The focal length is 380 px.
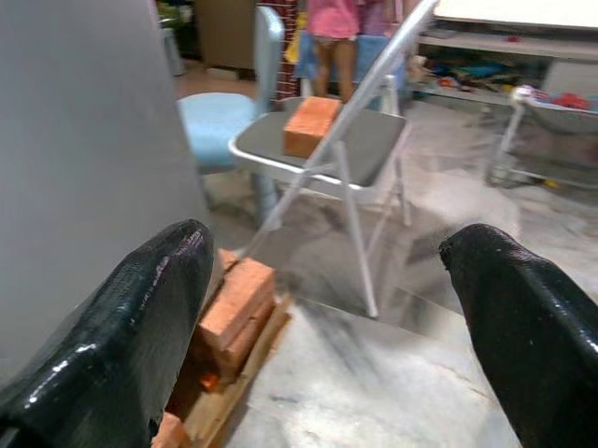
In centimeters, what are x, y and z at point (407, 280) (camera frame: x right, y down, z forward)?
(31.3, 17.5, 109.2)

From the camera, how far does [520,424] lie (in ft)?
0.246

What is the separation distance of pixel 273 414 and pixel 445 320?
1.607 feet

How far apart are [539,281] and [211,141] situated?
1.010 m

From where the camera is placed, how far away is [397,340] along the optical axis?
3.099ft

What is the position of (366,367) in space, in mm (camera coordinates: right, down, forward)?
(160, 348, 896)

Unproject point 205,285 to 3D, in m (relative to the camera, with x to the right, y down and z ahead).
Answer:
(-0.024, 0.017, 0.099)

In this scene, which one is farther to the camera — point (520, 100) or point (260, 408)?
point (520, 100)

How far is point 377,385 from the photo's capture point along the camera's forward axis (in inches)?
33.98

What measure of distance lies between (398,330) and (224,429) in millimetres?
470

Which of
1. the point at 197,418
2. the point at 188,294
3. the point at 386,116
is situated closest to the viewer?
the point at 188,294

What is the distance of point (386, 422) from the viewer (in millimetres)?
804

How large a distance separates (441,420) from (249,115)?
938mm

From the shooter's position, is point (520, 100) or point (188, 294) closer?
point (188, 294)

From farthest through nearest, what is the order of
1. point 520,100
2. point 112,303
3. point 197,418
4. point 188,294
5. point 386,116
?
1. point 520,100
2. point 386,116
3. point 197,418
4. point 188,294
5. point 112,303

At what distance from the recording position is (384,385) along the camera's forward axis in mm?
862

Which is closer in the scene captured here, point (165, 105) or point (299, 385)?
point (165, 105)

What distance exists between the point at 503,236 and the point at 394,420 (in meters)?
0.846

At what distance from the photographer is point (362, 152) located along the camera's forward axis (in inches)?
34.75

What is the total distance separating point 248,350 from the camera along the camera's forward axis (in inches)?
34.11

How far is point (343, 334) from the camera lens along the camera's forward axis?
96.4 cm

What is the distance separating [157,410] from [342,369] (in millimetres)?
887

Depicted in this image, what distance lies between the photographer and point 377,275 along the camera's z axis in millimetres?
1107
